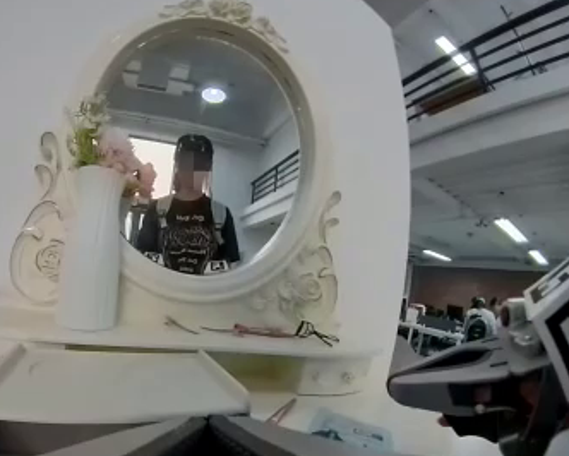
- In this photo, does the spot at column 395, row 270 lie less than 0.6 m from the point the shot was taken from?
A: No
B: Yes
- A
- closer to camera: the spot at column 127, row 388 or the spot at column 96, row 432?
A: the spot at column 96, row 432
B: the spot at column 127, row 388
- A
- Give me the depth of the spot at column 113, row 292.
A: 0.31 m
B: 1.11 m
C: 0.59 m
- A
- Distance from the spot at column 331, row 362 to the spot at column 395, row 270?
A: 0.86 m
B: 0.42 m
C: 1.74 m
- B
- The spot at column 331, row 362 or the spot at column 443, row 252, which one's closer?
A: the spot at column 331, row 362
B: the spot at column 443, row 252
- A
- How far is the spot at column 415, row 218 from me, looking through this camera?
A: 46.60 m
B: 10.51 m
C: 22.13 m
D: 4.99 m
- D
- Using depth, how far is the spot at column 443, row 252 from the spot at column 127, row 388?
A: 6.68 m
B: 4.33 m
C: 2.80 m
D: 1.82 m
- A
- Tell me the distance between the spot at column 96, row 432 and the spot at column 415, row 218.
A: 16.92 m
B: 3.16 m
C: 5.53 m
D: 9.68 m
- C
